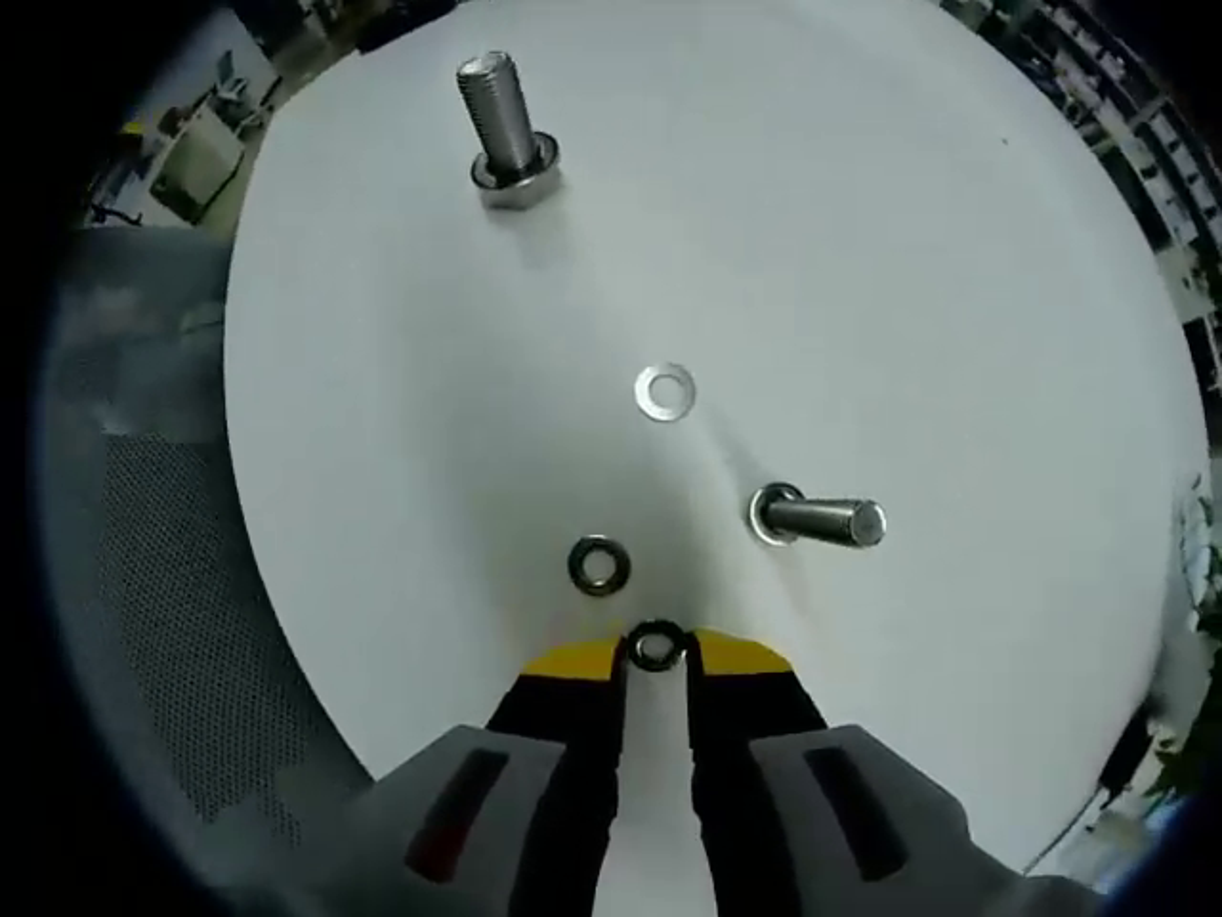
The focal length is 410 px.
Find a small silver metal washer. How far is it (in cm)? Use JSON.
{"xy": [659, 411], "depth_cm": 13.0}
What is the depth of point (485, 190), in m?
0.123
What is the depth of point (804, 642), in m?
0.123
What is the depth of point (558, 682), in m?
0.078
